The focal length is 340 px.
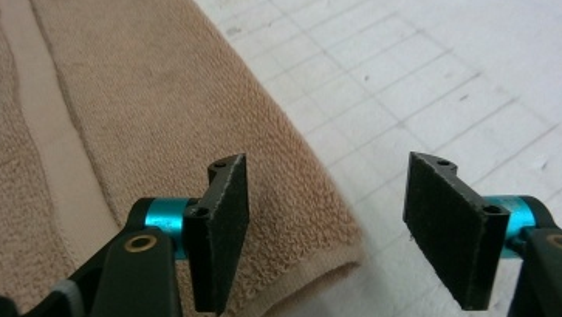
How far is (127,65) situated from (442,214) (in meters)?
0.175

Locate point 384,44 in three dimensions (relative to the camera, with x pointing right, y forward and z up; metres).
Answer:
(0.053, 0.172, 0.059)

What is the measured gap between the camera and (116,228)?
0.389 ft

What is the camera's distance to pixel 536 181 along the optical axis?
0.407 ft

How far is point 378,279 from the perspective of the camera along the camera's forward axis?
11.3 centimetres

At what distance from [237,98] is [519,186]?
4.86 inches

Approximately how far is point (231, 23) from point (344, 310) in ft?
0.534

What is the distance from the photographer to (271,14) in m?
0.196

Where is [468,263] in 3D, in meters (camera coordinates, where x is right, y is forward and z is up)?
(0.040, 0.070, -0.023)

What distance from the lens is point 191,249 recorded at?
0.071 m

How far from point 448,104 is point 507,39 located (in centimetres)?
5.2

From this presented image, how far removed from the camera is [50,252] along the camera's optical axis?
114mm

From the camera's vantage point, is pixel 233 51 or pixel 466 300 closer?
pixel 466 300

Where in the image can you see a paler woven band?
[41, 127]

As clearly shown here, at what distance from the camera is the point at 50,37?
0.684 ft

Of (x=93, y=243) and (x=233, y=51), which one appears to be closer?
(x=93, y=243)

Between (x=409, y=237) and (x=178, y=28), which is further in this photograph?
(x=178, y=28)

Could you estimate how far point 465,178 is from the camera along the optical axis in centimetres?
12.9
